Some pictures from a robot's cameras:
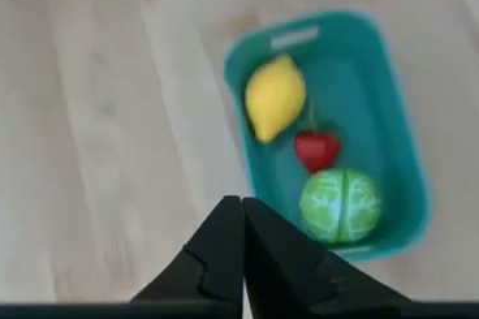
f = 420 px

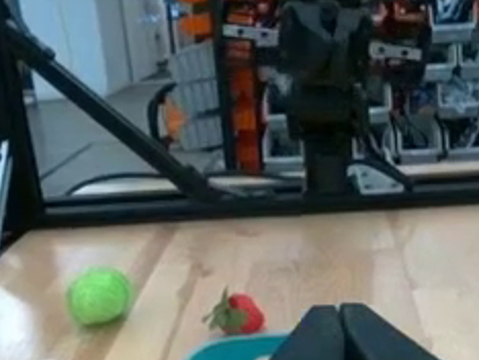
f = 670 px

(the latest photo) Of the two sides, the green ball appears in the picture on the left.
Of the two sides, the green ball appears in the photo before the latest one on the right.
